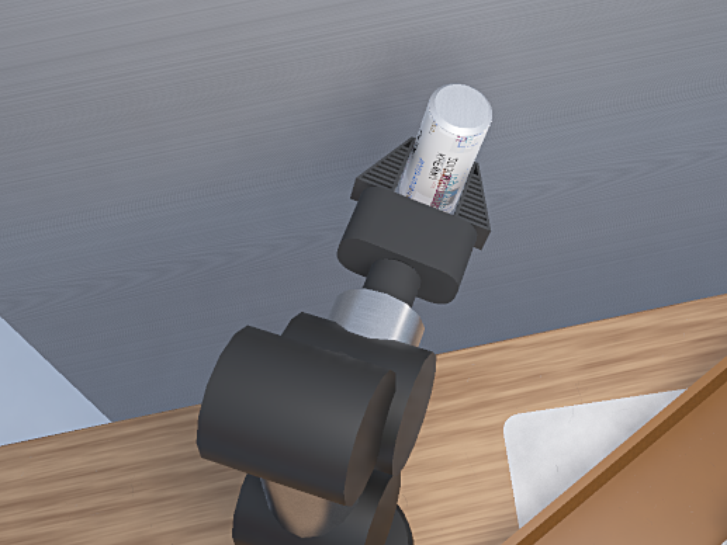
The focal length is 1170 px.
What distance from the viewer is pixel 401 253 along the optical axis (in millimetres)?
912

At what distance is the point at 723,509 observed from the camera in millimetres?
1078

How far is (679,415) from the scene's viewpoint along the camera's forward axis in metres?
1.088

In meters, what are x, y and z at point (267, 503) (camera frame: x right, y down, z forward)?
(-0.071, 0.173, 0.883)

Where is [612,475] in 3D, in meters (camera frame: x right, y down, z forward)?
(0.235, 0.193, 1.090)

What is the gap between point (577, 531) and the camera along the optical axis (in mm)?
1086

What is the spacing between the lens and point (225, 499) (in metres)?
1.142

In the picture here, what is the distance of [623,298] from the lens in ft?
5.689

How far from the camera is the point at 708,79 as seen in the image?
3.980 feet

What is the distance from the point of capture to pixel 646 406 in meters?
1.130

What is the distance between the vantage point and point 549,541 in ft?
3.559
